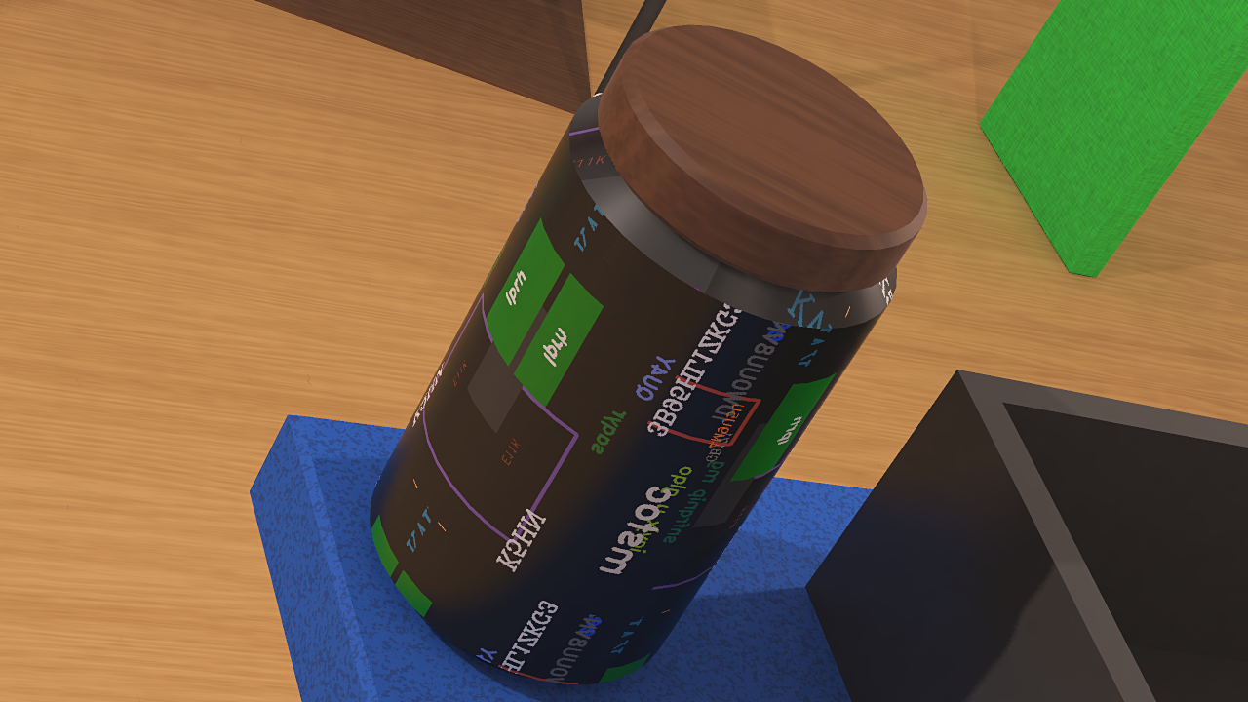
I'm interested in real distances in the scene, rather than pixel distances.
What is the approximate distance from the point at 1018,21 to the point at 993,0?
4.6cm

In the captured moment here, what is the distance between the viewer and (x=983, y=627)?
54.5 centimetres

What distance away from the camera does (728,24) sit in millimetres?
2842

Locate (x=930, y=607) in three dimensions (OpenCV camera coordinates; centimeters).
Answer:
(7.0, 5.8, 56.3)

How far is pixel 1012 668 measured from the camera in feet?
1.751

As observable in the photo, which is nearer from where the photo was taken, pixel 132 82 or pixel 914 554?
pixel 914 554

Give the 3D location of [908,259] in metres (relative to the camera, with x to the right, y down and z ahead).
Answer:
(0.301, -0.096, 2.619)

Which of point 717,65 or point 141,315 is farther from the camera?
point 141,315

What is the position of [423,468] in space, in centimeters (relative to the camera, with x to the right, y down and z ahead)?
(-4.3, 2.5, 52.7)

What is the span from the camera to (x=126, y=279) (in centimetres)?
202.2

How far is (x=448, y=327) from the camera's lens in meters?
2.169

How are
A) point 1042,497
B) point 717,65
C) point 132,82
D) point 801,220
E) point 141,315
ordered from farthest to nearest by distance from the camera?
1. point 132,82
2. point 141,315
3. point 1042,497
4. point 717,65
5. point 801,220

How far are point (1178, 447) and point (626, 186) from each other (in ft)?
0.606

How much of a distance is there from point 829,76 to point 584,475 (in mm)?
98

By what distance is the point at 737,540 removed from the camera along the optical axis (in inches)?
24.08

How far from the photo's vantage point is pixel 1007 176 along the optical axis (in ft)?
9.407

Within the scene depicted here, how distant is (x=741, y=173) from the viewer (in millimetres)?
470

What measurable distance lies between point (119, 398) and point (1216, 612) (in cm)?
137.7

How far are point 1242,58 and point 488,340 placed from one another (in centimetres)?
221.3

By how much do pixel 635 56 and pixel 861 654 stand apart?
6.73 inches

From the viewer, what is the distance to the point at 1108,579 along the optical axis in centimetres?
62.5

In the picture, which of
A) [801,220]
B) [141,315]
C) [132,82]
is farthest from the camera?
[132,82]

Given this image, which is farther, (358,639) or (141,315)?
(141,315)
